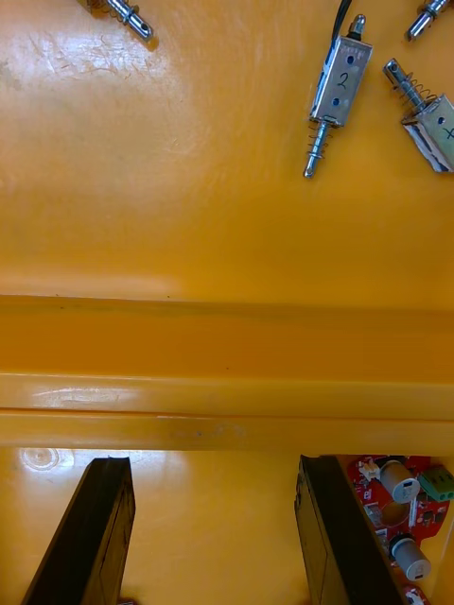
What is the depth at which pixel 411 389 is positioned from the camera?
12.9cm

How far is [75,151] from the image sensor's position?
0.541 ft

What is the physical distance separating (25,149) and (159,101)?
64mm

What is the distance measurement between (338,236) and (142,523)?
0.672 feet

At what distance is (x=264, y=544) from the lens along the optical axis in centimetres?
23.4

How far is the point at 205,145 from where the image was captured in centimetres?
16.5

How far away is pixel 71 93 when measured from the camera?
0.158 m

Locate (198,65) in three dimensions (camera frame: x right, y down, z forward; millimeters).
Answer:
(-8, -96, 155)

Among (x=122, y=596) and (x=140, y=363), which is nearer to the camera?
(x=140, y=363)

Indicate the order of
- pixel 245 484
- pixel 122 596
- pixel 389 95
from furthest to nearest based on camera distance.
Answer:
pixel 122 596, pixel 245 484, pixel 389 95

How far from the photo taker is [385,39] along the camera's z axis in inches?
5.97

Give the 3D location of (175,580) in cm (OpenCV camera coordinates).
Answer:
(-2.8, 19.0, 24.3)

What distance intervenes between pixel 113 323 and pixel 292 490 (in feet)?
0.487

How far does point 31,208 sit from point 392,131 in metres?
0.168

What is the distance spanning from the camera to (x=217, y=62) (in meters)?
0.155

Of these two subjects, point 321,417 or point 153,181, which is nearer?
point 321,417

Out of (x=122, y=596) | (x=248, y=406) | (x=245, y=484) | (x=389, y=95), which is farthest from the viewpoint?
(x=122, y=596)

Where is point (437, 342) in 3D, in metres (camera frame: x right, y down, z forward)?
(0.094, 0.021, 0.158)

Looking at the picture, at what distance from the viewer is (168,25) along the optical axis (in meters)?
0.150

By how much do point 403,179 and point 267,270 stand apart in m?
0.075

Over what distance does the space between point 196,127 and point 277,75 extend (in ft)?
0.133

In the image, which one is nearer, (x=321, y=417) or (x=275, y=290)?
(x=321, y=417)

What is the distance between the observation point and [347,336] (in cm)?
16.1
